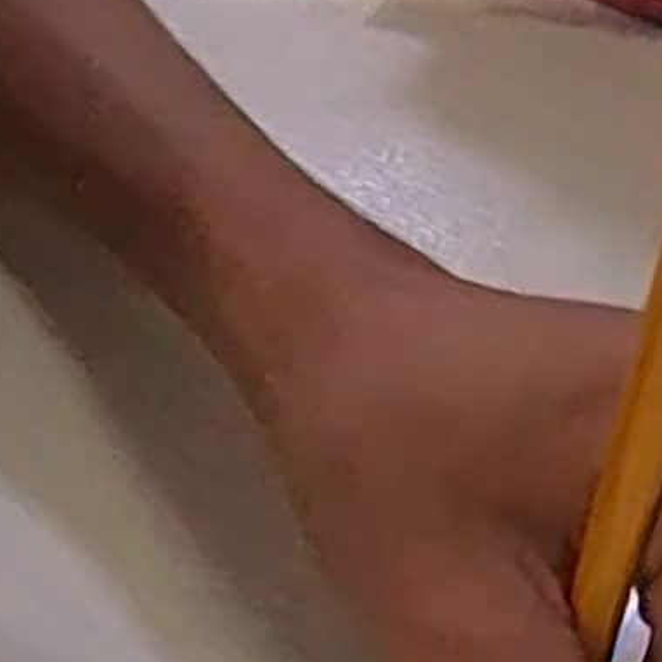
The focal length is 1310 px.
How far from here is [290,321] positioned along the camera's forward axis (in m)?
0.210

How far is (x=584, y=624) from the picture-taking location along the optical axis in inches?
6.43

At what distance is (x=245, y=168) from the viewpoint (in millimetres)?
256

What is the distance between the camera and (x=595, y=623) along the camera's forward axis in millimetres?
163

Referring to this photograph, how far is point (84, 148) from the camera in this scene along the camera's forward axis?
0.274 metres

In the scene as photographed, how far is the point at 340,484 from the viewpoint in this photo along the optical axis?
188 mm
